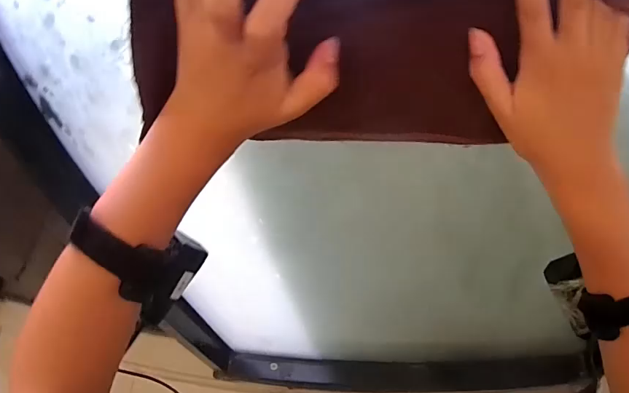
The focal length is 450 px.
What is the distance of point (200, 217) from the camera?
0.682 m

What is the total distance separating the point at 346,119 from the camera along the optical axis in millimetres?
290

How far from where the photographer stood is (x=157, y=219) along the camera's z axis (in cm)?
25.9

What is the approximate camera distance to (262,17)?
0.194m

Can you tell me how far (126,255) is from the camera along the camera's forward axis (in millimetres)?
252

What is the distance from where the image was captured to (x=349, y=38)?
24.5 cm

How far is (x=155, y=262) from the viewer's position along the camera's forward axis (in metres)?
0.281

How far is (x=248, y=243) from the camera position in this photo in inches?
26.32

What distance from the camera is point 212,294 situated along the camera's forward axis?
2.498 ft
